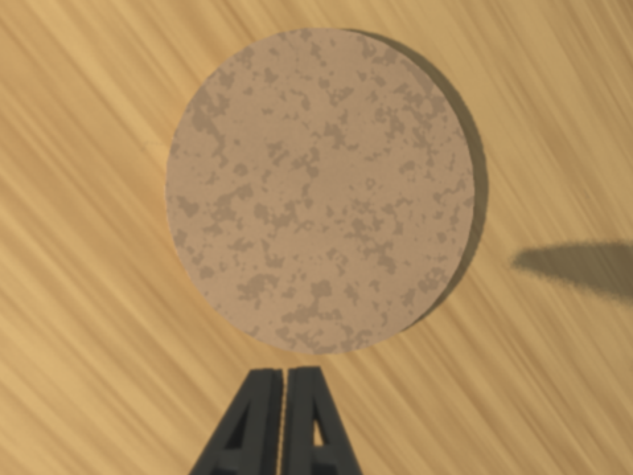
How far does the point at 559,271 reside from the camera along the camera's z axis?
0.173 meters

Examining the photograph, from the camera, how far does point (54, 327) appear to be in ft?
0.425

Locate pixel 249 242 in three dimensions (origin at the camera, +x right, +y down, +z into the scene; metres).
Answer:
(-0.017, 0.001, 0.138)

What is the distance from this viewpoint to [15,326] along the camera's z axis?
12.7 centimetres

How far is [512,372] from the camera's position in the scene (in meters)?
0.169

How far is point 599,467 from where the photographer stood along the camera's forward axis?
0.182 meters

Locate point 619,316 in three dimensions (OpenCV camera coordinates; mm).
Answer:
(104, 27, 182)

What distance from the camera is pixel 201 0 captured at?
13.5 cm

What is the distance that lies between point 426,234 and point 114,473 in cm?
10.1

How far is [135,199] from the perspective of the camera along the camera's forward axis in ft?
0.437

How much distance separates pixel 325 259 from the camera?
145mm

